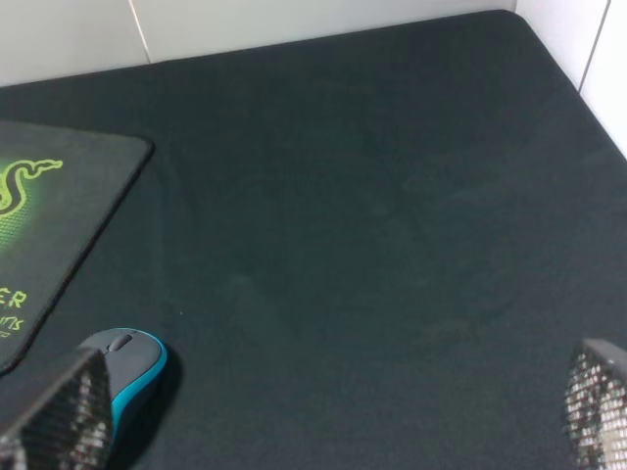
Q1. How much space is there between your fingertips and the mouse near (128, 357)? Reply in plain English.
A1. The gap between the jaw tips and the mouse near (128, 357) is about 287 millimetres.

